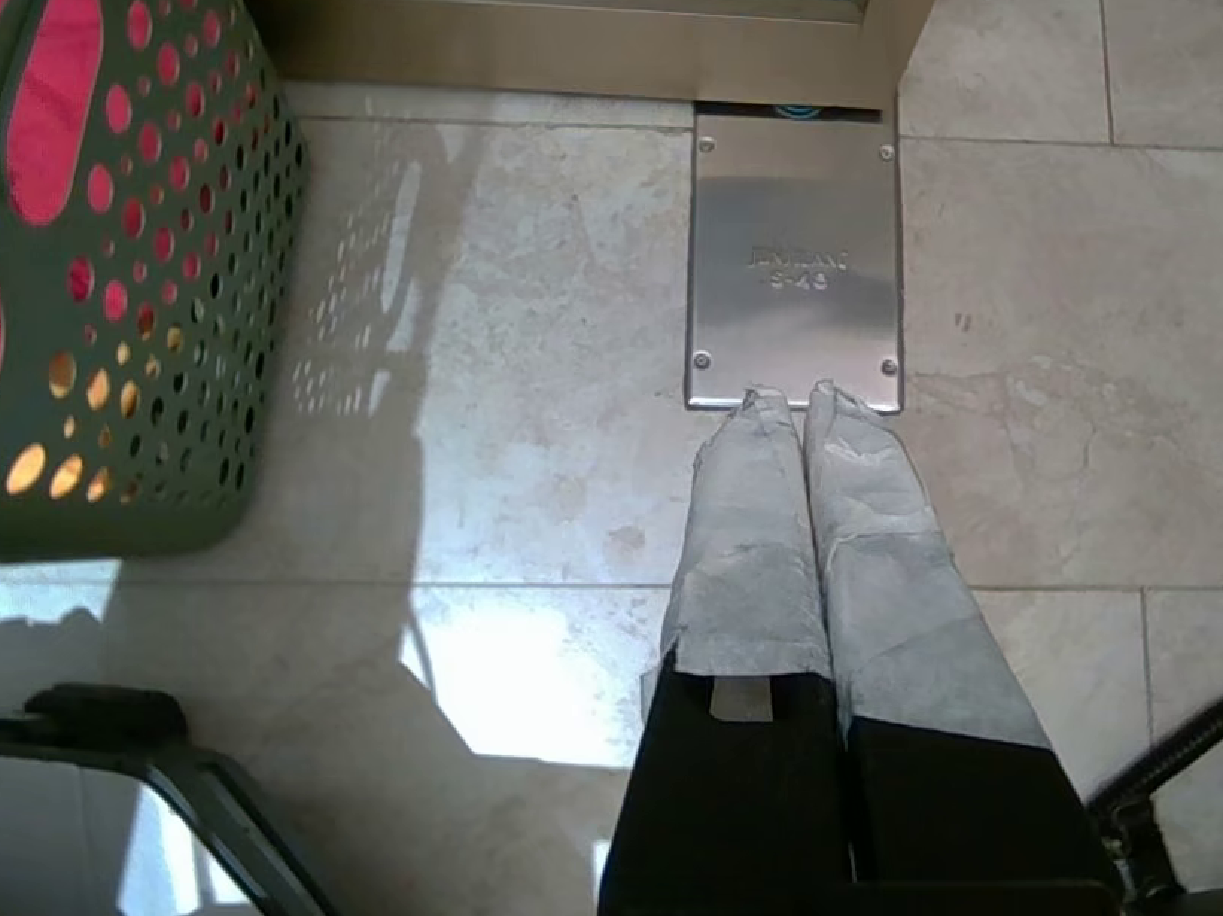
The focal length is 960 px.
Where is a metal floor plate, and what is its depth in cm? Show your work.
Pixel: (793, 215)
Opposite edges: (689, 256), (902, 260)
Size in pixels = sqrt((902 - 689)**2 + (260 - 256)**2) = 213 px
Physical size ~ 15.9 cm
Depth = focal length * physical size / size in pixels = 960 * 15.9 / 213 = 71.7 cm
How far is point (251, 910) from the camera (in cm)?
42.3
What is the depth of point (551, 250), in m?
0.710
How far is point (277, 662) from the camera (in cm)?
65.6
